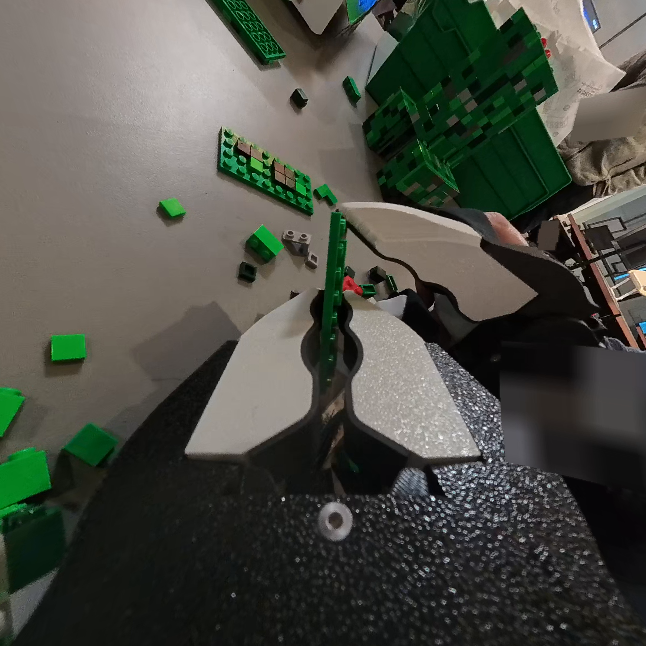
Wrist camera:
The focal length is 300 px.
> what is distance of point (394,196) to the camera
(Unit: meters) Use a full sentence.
The distance between the lens and point (394,196) is 0.283 meters.
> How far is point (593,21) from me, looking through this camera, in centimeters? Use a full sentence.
In camera coordinates, point (593,21) has a depth of 400.1 centimeters.
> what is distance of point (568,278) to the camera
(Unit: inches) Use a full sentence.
The camera sees point (568,278) at a depth of 4.7 inches.
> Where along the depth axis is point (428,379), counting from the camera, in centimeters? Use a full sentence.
Point (428,379) sits 8.1 centimeters from the camera.
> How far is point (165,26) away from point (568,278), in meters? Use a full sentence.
Measured in 3D, the distance from point (165,26) to point (568,278) is 0.251 meters.
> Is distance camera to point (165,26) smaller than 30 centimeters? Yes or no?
Yes.
